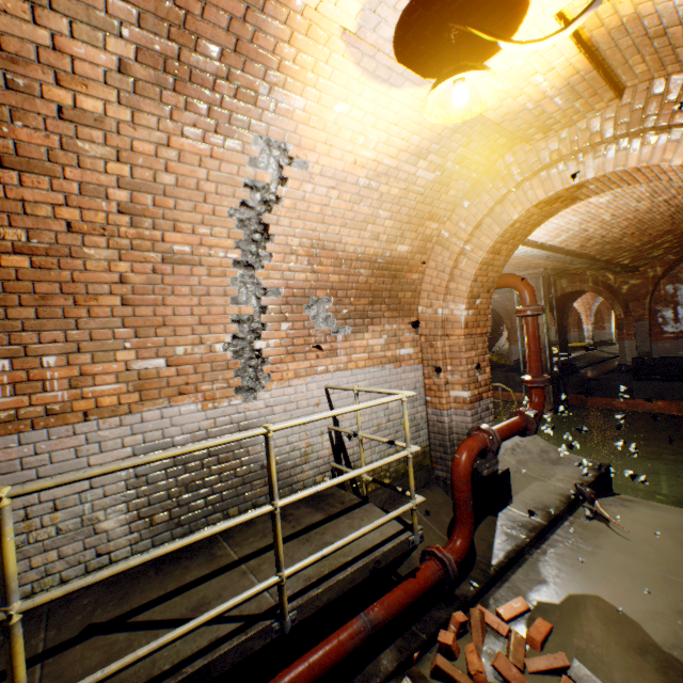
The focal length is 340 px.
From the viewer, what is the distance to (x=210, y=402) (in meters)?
3.37

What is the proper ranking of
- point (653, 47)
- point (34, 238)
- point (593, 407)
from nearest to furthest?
1. point (34, 238)
2. point (653, 47)
3. point (593, 407)

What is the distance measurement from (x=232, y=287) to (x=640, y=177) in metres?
4.37

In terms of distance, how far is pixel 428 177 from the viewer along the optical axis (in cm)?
396

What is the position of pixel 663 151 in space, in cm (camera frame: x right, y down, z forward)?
(293, -174, 311)

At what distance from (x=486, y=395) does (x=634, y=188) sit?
468 centimetres

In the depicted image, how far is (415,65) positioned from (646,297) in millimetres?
16984

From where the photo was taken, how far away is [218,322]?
3.39 meters

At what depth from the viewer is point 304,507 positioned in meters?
3.70

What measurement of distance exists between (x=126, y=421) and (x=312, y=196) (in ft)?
8.82

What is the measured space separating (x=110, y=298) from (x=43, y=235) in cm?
59

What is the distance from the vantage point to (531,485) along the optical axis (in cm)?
548

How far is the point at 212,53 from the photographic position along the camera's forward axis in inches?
87.5

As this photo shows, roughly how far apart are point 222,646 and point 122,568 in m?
0.86

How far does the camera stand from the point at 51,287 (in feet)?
8.43

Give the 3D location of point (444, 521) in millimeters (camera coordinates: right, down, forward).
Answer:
(1362, 2378, 4516)

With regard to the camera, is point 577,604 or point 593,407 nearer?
point 577,604

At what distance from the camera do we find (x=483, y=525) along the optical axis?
177 inches

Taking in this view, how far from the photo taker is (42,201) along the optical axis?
2361mm

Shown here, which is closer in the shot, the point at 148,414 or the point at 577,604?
the point at 148,414

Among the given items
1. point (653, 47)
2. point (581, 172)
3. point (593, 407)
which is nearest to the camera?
point (653, 47)

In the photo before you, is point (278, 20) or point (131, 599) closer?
point (278, 20)

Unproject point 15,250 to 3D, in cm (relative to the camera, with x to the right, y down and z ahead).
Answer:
(-228, -64, 239)
